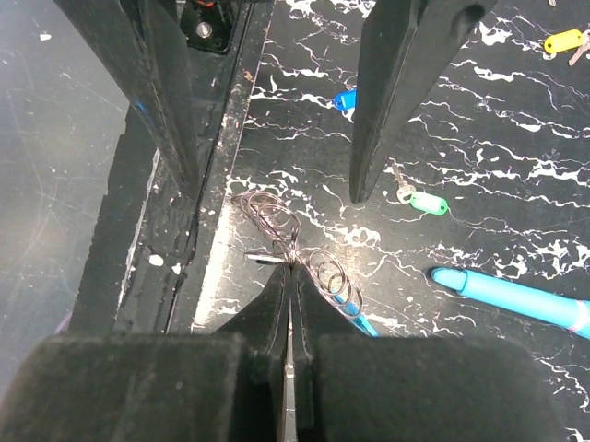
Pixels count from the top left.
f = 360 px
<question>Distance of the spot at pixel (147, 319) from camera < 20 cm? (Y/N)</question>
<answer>N</answer>
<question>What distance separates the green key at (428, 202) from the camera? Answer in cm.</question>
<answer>about 45.3 cm</answer>
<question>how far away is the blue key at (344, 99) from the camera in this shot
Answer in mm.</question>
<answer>about 463 mm</answer>
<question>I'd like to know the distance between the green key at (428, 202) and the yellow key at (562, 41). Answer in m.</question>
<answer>about 0.278 m</answer>
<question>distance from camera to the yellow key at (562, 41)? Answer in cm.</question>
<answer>about 46.6 cm</answer>
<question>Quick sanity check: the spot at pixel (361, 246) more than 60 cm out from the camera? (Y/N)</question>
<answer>N</answer>
